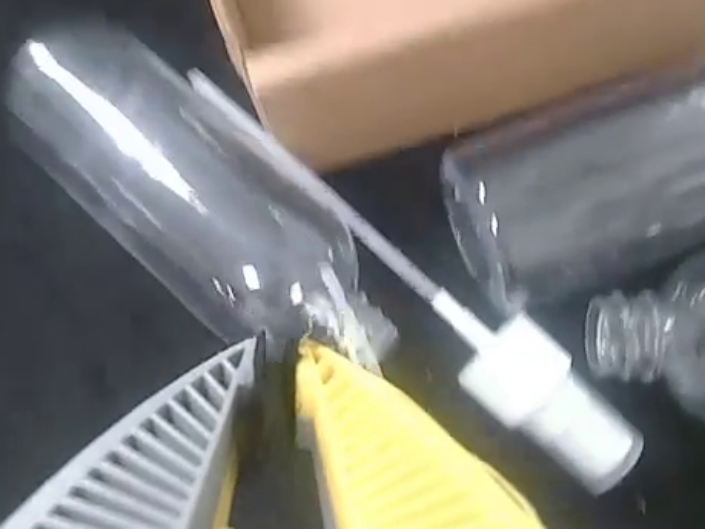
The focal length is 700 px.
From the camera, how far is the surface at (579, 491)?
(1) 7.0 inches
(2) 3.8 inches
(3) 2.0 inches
1
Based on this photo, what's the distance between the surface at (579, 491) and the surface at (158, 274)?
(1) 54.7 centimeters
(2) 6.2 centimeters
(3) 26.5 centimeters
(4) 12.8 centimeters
4
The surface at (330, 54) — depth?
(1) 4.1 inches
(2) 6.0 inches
2
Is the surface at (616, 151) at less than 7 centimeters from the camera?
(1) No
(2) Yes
1
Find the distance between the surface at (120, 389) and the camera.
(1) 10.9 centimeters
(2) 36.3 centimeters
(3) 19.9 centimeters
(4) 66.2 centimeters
3
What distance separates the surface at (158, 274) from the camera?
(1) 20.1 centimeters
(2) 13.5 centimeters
1
